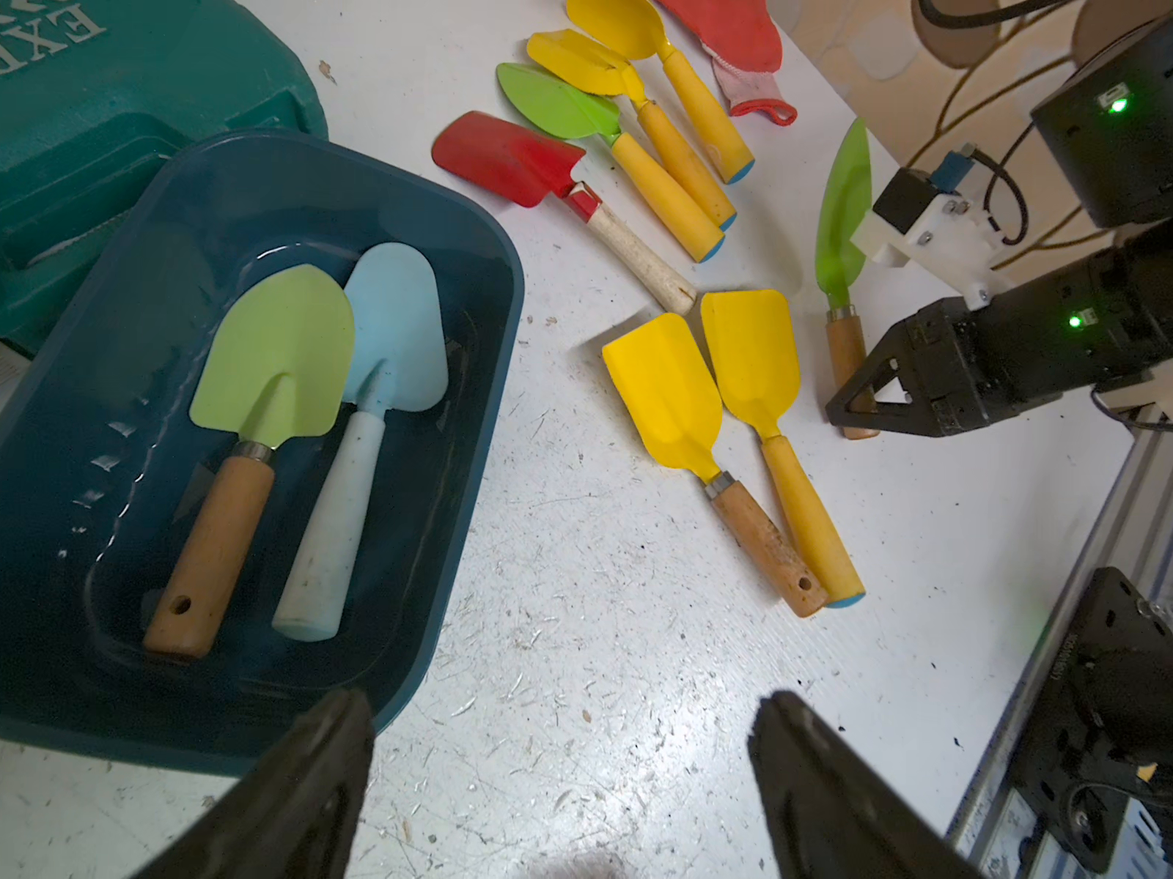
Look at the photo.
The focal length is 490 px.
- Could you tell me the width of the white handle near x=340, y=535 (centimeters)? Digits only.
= 2.3
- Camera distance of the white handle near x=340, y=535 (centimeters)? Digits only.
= 22.1
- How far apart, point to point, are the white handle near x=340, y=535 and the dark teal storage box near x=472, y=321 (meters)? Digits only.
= 0.134
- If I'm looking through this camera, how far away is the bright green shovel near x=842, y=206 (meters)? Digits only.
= 0.328
